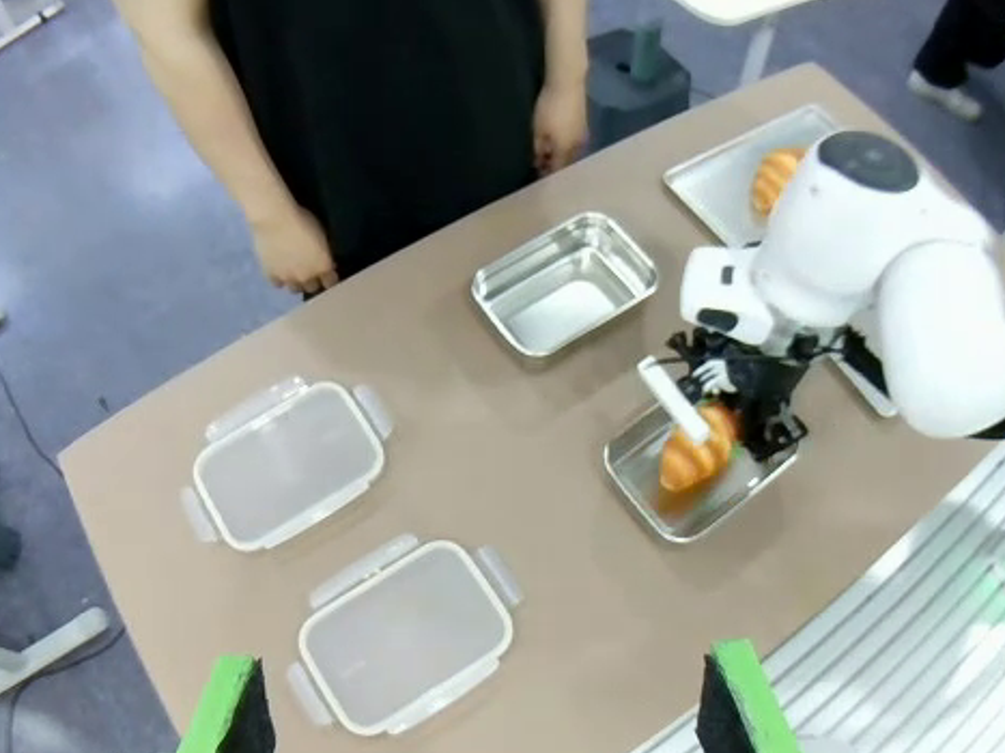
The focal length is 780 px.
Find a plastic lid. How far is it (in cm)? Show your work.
Pixel: (287, 467)
Opposite edges: (209, 515), (367, 419)
Span in pixels = sqrt((367 - 209)^2 + (515 - 419)^2) = 185 px
True span: about 19.3 cm
Distance from the camera = focal length * true span / span in pixels = 780 * 19.3 / 185 = 81.4 cm
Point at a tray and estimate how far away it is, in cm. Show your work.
Pixel: (584, 274)
Opposite edges: (495, 326), (632, 241)
Span in pixels = sqrt((632 - 495)^2 + (326 - 241)^2) = 161 px
True span: about 18.1 cm
Distance from the camera = focal length * true span / span in pixels = 780 * 18.1 / 161 = 87.7 cm
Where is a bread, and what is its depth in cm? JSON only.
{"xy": [689, 474], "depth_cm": 69.5}
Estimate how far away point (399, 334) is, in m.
0.852
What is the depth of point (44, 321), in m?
1.910
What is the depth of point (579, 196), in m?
0.928
